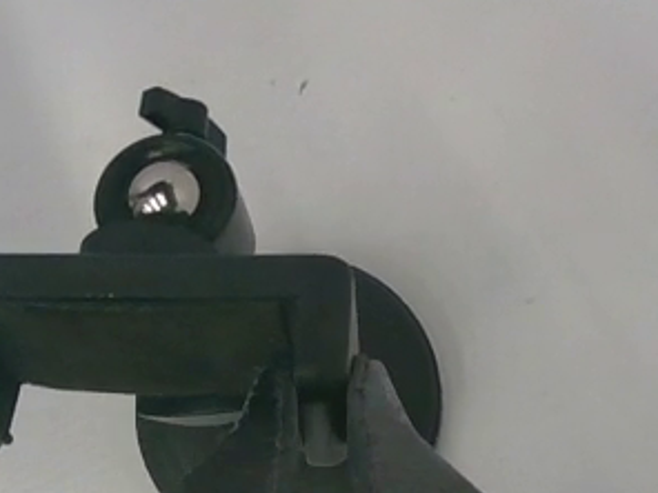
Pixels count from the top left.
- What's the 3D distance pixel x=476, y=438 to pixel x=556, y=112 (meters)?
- Approximately 0.138 m
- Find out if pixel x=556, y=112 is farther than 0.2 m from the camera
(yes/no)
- Yes
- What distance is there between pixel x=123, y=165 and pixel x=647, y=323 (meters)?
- Approximately 0.222 m
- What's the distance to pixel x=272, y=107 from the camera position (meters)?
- Approximately 0.378 m
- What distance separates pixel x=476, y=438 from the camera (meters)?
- Approximately 0.310 m
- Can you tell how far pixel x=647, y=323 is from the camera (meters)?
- Approximately 0.317 m
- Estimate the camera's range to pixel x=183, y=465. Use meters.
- Approximately 0.311 m
